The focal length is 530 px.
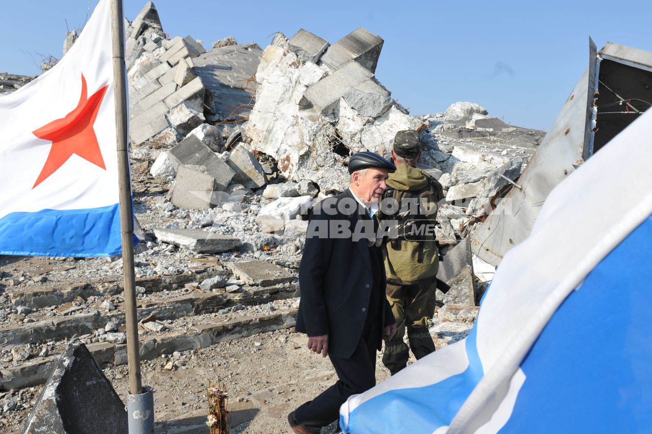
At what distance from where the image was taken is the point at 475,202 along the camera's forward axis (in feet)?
25.0

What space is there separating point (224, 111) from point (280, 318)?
9278mm

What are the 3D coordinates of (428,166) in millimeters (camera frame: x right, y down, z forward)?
(1753, -855, 8974)

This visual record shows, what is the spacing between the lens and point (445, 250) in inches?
282

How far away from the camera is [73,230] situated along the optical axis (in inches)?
115

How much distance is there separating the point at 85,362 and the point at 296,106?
23.1 ft

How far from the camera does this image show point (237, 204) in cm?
891

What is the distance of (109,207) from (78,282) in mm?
3383

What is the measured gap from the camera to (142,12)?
70.8 ft

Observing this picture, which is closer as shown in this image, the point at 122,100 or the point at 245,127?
the point at 122,100

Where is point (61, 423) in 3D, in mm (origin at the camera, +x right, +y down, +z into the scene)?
(-1519, 1185, 3124)

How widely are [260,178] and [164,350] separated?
17.9ft

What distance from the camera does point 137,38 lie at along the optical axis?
66.3ft

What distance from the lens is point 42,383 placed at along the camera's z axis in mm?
4396

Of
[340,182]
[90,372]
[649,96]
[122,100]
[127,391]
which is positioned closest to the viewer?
[122,100]

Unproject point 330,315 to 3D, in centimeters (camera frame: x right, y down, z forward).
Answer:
(3, 58, 313)

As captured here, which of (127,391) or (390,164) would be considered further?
(127,391)

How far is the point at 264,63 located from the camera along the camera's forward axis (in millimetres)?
10983

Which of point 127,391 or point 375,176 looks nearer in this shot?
point 375,176

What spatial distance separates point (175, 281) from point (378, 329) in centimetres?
345

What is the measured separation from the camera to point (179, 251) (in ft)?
22.9

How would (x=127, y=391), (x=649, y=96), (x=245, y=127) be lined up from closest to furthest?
1. (x=127, y=391)
2. (x=649, y=96)
3. (x=245, y=127)

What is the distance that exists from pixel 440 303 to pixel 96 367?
3937 mm
